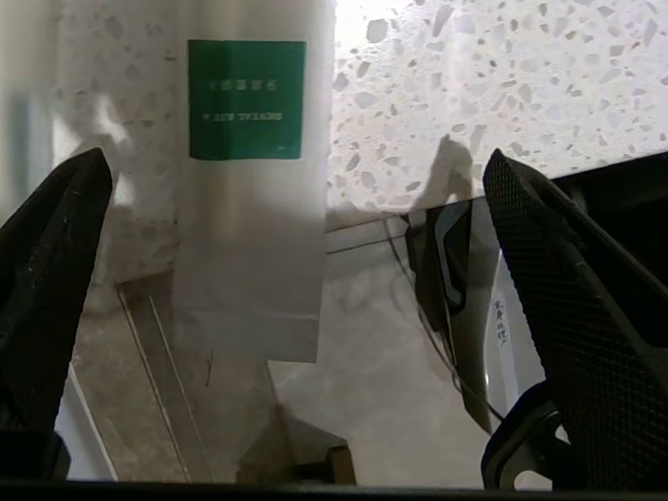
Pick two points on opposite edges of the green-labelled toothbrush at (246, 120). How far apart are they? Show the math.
True size: about 3.5 cm
Edges: (184, 120), (328, 122)
Apparent size = sqrt((328 - 184)^2 + (122 - 120)^2) = 144 px
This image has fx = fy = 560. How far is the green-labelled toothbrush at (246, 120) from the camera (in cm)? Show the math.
Depth = focal length * true size / apparent size = 560 * 3.5 / 144 = 13.6 cm
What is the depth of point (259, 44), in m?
0.126
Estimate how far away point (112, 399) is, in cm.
52.1
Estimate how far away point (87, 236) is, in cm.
10.8
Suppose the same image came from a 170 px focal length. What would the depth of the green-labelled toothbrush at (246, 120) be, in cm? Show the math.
Depth = focal length * true size / apparent size = 170 * 3.5 / 144 = 4.1 cm
